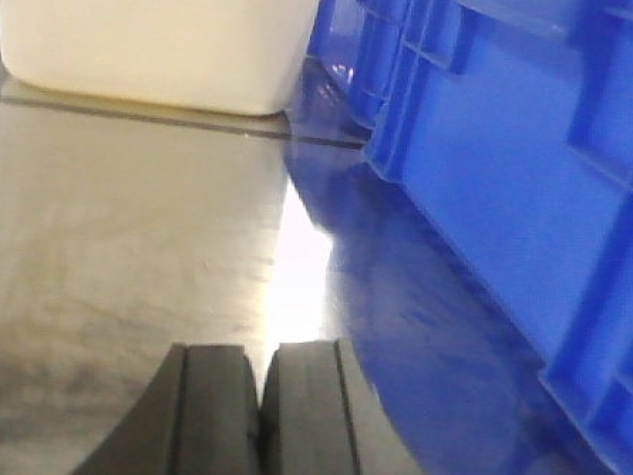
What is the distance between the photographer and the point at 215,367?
10.1cm

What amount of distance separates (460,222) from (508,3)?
0.11 meters

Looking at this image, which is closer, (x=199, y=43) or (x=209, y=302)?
(x=209, y=302)

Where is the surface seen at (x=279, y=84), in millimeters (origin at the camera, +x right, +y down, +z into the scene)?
(-28, -116, 527)

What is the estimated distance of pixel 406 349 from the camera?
289 millimetres

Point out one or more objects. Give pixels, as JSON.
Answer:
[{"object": "glossy floor", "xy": [107, 233]}]

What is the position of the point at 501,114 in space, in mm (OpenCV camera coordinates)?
(85, -57, 331)

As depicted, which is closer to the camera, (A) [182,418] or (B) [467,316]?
(A) [182,418]

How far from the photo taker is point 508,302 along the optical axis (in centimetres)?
32.1

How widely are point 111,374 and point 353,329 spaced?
0.337ft

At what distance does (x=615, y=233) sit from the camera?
0.25 m

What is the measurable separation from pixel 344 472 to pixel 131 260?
0.24 m

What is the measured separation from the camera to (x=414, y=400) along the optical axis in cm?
26.0

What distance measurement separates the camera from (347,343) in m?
0.11

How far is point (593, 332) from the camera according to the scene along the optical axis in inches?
10.37

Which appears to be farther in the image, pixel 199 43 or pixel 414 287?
pixel 199 43

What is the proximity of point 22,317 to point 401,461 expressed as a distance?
207mm

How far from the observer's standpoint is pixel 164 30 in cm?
48.4
